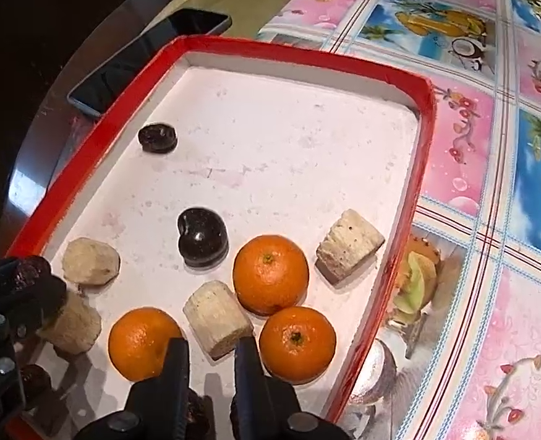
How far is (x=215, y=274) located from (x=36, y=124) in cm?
33.0

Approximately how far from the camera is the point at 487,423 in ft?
0.48

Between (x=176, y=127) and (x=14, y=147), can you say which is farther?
(x=14, y=147)

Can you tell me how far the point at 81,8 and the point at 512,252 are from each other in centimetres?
134.4

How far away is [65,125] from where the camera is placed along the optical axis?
351 mm

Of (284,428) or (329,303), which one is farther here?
(329,303)

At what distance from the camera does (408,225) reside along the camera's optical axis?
177mm

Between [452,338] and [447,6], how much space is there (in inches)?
13.61

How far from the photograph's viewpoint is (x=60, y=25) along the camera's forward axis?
0.99 metres

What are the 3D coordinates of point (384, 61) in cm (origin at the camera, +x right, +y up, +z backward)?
(9.8, 13.0, -28.6)

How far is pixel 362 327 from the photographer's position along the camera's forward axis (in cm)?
17.7

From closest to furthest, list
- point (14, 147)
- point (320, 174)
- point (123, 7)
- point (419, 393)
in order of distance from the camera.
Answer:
point (419, 393), point (320, 174), point (123, 7), point (14, 147)

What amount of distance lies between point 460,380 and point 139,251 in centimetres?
19.2

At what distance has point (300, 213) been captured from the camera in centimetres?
21.5

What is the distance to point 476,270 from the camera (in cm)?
18.9

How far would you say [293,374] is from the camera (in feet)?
0.50

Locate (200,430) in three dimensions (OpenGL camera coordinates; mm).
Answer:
(-30, -97, -155)

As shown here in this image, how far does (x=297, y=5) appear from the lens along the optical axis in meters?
0.34

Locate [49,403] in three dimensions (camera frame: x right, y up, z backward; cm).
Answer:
(-12.3, -10.4, -17.0)

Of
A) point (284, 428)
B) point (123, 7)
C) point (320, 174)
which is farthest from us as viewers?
point (123, 7)

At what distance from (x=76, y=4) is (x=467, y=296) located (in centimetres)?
133.3

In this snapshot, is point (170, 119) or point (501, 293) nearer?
point (501, 293)

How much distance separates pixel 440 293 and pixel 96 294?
19.3 cm
